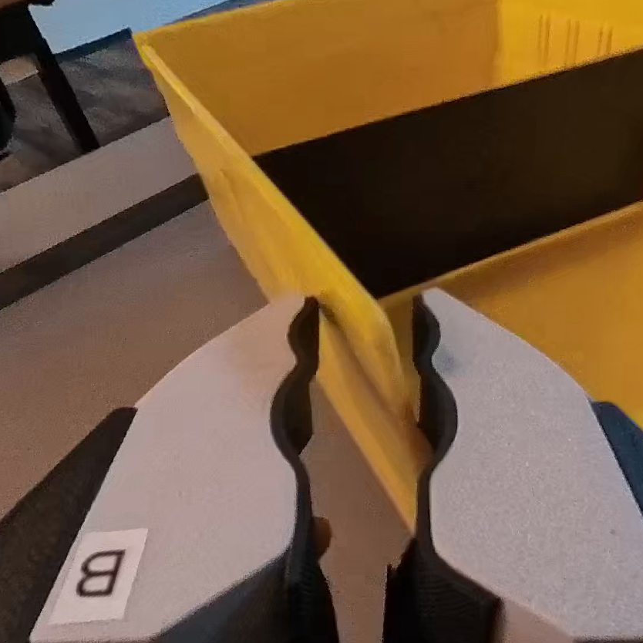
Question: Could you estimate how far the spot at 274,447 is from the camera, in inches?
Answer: Around 3.4 in.

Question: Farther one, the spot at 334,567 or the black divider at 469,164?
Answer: The black divider at 469,164, I'd say.

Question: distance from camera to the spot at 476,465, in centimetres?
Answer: The depth is 8.1 cm.

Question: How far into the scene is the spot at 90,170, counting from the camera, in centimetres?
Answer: The camera is 52.8 cm from the spot at 90,170.

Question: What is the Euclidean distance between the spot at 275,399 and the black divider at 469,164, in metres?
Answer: About 0.180 m, straight-line.

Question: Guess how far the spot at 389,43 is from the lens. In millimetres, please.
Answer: That's 338 mm.

